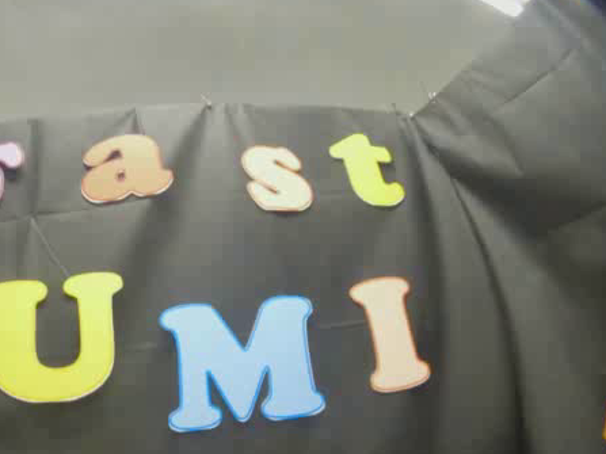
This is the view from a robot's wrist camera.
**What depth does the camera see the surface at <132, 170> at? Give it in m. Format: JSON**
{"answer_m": 1.161}

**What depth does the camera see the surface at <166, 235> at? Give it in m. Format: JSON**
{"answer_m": 1.073}

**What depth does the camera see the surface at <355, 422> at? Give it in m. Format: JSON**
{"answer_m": 0.982}

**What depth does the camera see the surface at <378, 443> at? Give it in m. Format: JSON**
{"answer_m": 0.976}

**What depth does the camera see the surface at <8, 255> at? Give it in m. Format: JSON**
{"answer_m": 0.913}

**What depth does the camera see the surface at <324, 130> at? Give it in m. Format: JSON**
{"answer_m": 1.442}

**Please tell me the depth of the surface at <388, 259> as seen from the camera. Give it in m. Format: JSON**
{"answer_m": 1.235}

